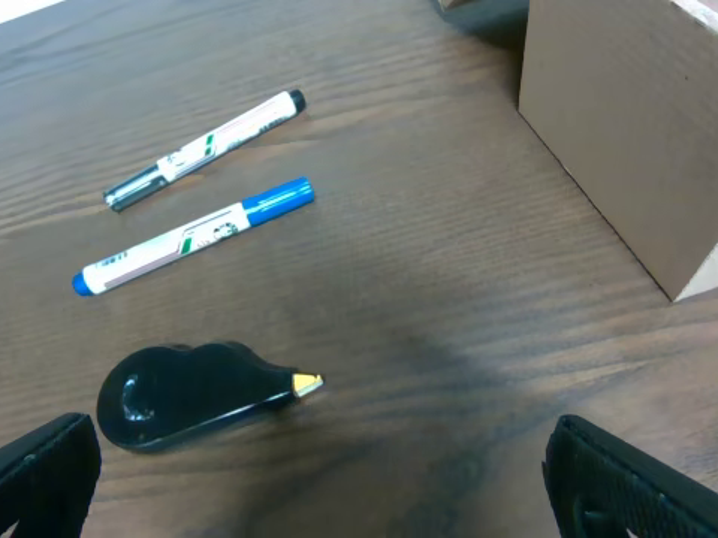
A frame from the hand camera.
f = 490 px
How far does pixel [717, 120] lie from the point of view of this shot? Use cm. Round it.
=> 15 centimetres.
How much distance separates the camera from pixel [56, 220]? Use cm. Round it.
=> 30 centimetres.
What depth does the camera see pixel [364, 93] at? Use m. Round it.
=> 0.31 metres.
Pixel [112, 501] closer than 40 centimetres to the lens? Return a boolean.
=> True
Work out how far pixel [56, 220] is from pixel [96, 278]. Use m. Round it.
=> 0.08 metres.
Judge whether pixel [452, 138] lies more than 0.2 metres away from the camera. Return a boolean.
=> True
